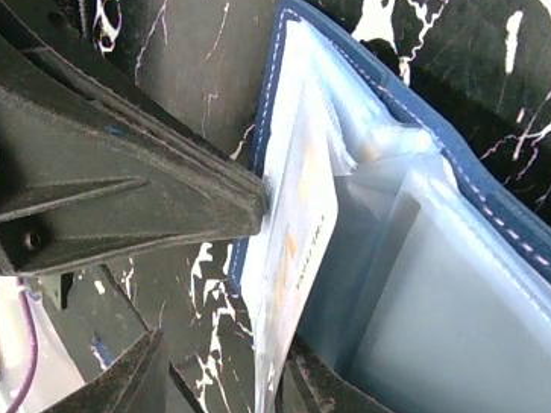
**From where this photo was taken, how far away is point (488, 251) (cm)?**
11.3 cm.

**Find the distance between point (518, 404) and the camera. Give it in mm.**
112 mm.

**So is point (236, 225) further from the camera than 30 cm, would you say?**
Nope.

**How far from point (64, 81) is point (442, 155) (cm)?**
10.3 cm.

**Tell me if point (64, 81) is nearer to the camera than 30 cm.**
Yep.

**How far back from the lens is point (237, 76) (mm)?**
199 mm.

